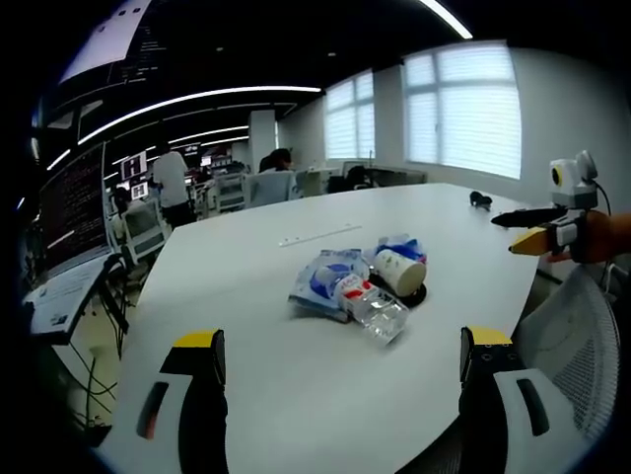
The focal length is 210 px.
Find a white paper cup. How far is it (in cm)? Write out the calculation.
Location: (404, 274)
Opposite edges: (392, 288), (404, 256)
Span in pixels = sqrt((404 - 392)**2 + (288 - 256)**2) = 34 px
Real span ~ 5.7 cm
Distance = focal length * real span / span in pixels = 210 * 5.7 / 34 = 35.2 cm
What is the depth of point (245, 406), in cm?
17.7
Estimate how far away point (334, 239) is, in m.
0.63
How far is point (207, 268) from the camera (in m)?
0.49
